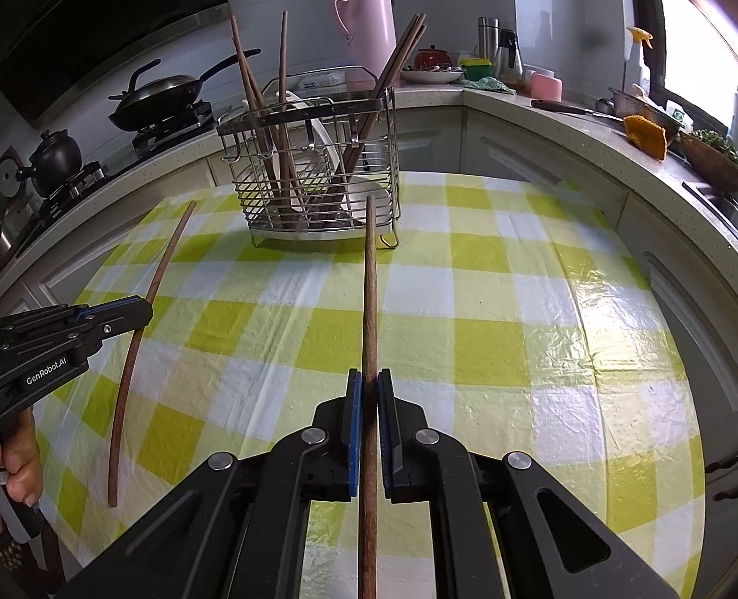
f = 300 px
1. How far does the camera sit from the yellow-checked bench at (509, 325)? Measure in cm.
About 21.7 centimeters from the camera.
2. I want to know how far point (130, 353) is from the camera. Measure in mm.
Somewhere near 150 millimeters.
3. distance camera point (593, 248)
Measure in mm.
Close to 275 millimeters.
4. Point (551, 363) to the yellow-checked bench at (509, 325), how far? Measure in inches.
Roughly 1.9 inches.
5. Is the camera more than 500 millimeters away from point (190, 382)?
no
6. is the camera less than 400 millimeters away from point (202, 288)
yes
